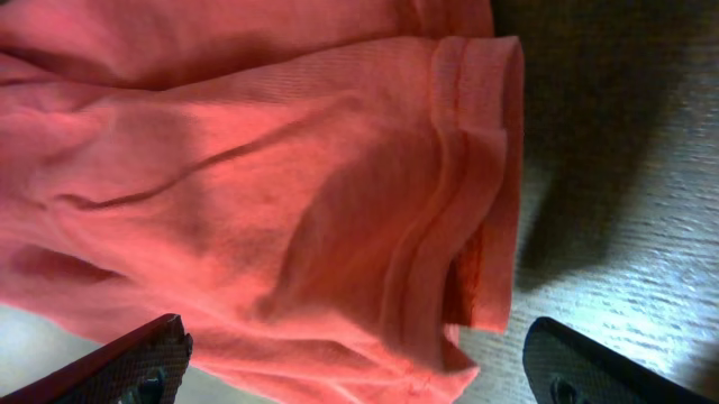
So how far is the spot at pixel (273, 332) from the spot at pixel (255, 193) in m?
Answer:
0.041 m or so.
Report the depth value at the spot at pixel (269, 318). (in m)
Answer:
Roughly 0.104 m.
what's the real distance the spot at pixel (261, 301) to the spot at pixel (175, 340)
(in m)
Answer:
About 0.025 m apart.
Judging by depth only, is the spot at pixel (273, 332) nearer to the viewer than the spot at pixel (288, 347)? Write 1 for yes and 0 for no.
Answer:
1
Please report the distance between the lens and the spot at pixel (175, 340). (in m)
Answer:
Approximately 0.089 m.
What's the distance from my viewpoint to the spot at pixel (255, 193) in m?
Answer:
That's 0.106 m.
The spot at pixel (288, 347) to the spot at pixel (654, 265), how far in m?
Answer:
Around 0.120 m.
How far off is the spot at pixel (654, 265) from whoever took this picture in m?
Answer:
It's about 0.089 m away.
